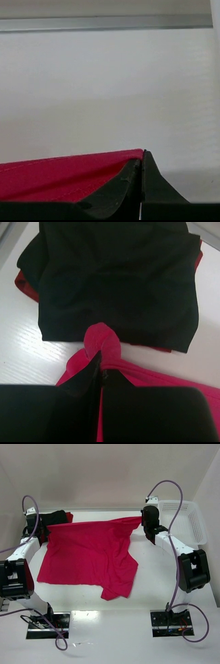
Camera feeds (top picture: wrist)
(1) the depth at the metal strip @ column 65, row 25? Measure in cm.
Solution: 41.4 cm
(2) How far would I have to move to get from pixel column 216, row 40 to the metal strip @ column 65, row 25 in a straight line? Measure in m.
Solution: 0.230 m
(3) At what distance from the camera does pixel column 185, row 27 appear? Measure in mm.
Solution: 411 mm
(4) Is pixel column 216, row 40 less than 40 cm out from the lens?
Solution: yes
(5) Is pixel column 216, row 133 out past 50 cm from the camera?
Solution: no
